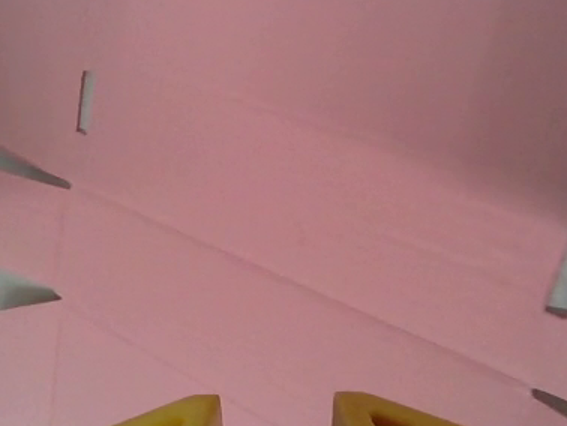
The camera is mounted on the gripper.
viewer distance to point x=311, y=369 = 16 cm
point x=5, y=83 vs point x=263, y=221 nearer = point x=263, y=221
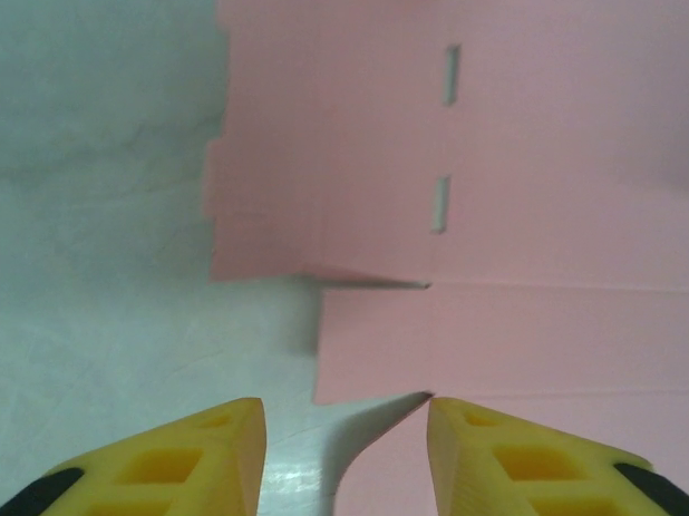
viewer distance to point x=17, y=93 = 12 cm
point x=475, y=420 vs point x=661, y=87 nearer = point x=475, y=420
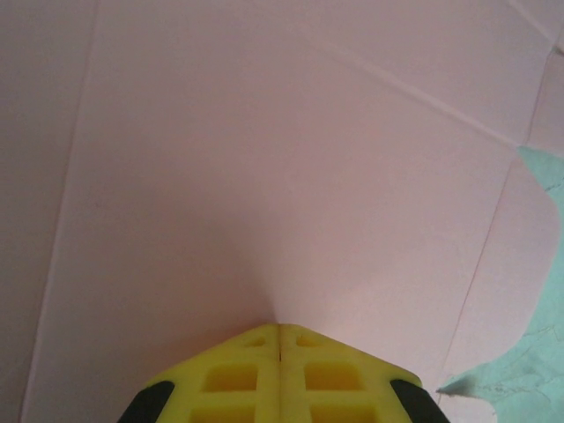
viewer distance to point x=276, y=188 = 9 cm
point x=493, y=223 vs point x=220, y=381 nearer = point x=220, y=381
